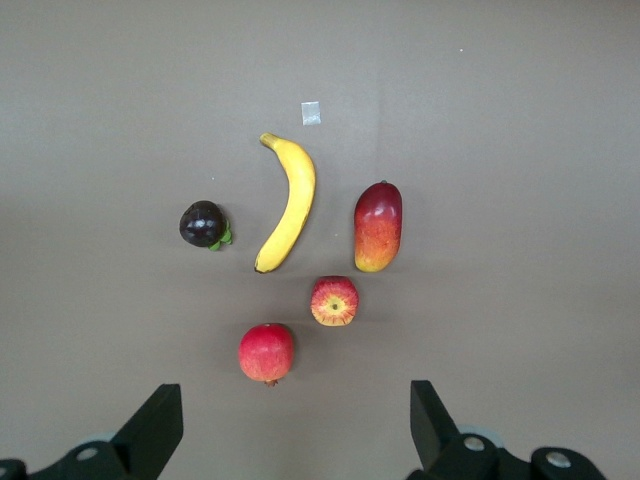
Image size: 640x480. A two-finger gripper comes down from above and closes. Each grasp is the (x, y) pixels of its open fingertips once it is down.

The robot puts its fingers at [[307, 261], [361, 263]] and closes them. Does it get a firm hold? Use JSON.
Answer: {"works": false, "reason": "misses"}

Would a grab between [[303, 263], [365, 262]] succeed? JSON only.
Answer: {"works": false, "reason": "misses"}

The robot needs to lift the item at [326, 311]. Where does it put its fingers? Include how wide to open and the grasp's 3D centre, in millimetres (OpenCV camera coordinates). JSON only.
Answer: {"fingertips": [[304, 298], [365, 297]], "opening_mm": 84, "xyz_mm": [16, 74, 536]}

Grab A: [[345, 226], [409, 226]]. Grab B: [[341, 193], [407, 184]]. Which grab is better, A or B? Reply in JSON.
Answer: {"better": "A", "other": "slips"}

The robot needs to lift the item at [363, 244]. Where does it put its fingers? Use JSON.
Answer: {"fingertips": [[347, 226], [407, 226]]}

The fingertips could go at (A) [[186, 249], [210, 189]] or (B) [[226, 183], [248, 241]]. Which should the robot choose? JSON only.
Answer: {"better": "A", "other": "misses"}

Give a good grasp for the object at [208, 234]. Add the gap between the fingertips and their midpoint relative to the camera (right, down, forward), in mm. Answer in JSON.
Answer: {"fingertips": [[196, 194], [219, 252]], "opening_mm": 85, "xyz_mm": [-157, -29, 530]}

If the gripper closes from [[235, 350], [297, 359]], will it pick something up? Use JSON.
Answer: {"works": true}

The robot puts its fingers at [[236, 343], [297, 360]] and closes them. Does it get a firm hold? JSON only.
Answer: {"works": true}

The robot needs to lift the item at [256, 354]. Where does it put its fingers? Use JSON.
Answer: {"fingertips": [[237, 339], [296, 362]]}

